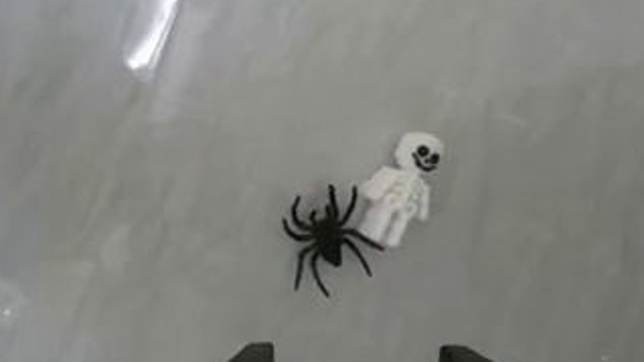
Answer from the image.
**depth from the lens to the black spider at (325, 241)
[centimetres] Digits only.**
19.5

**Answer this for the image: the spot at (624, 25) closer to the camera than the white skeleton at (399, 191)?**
nope

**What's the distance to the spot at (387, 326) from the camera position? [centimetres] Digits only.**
21.1

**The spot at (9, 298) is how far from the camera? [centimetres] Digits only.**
16.3

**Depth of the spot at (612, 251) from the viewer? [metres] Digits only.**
0.246

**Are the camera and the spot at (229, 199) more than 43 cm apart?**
nope

